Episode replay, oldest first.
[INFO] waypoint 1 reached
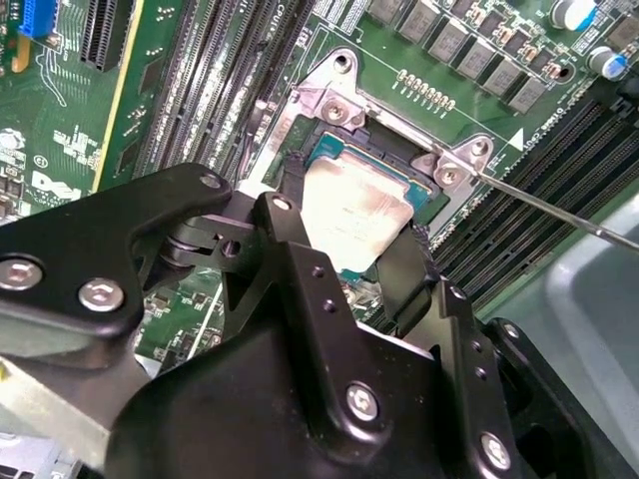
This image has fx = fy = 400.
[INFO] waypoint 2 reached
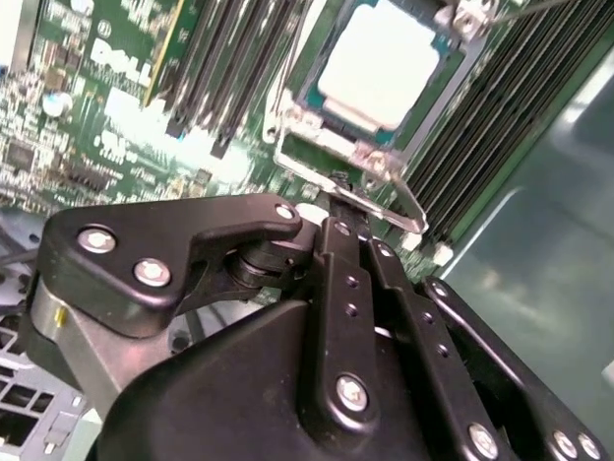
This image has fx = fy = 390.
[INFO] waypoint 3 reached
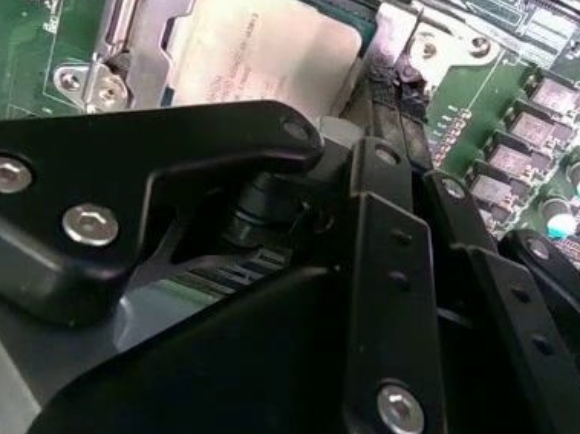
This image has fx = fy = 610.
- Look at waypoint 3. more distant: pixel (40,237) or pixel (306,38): pixel (306,38)
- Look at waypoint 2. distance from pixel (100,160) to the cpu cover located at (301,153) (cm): 9.8
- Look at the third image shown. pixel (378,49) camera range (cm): 14.3
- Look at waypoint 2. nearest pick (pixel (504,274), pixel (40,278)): pixel (40,278)
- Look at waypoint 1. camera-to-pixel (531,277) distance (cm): 17.3
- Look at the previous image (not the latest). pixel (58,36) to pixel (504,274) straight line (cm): 22.4
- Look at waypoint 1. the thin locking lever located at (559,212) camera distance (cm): 10.7
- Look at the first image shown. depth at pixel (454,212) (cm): 15.5
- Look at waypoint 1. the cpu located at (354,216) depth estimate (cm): 14.8
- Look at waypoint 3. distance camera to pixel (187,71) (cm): 15.3
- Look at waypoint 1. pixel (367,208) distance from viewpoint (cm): 14.5
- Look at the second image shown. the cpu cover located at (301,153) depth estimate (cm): 19.2
